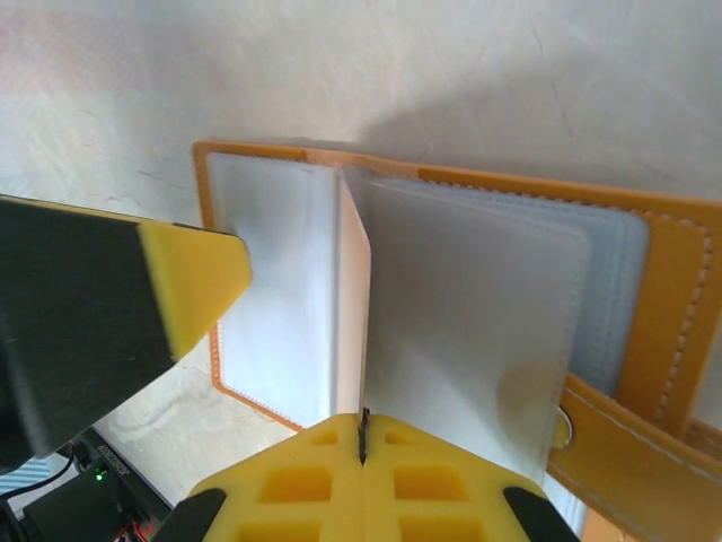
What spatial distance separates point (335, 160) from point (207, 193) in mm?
64

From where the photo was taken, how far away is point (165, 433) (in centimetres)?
28.4

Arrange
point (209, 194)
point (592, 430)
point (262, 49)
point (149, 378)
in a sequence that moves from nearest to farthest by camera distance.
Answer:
point (592, 430), point (149, 378), point (262, 49), point (209, 194)

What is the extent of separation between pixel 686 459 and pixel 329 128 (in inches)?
4.24

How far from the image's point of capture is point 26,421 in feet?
0.31

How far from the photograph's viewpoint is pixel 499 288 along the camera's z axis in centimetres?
9.6

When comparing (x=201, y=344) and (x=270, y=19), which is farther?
(x=201, y=344)

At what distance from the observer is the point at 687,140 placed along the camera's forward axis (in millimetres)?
75

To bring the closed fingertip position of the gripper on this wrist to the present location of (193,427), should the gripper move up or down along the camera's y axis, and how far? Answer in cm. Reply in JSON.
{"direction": "down", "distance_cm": 5.3}

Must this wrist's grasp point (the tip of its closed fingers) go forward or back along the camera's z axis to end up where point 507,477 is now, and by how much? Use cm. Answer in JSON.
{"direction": "back", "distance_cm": 2.8}

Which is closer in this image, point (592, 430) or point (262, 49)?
point (592, 430)

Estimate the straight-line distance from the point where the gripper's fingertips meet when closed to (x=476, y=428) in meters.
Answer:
0.03

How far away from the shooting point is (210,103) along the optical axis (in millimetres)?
152

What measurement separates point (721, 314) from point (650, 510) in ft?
0.13

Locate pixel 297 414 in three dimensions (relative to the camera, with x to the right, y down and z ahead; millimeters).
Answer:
(-22, 53, 164)

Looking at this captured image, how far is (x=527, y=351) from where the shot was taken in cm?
9.5

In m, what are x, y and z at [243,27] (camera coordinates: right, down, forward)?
(-0.034, -0.073, 0.132)

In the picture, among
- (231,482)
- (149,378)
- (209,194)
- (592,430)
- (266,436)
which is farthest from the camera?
(266,436)

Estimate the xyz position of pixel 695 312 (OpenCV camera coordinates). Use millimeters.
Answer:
(60, 7, 78)

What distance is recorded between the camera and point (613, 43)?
0.253ft

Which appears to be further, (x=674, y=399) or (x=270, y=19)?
(x=270, y=19)

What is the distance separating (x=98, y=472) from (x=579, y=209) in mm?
419

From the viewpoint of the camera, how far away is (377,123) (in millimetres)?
113

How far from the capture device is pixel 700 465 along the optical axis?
2.98 inches

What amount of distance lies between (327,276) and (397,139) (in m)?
0.04

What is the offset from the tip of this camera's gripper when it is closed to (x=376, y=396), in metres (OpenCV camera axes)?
(0.005, 0.002, 0.039)
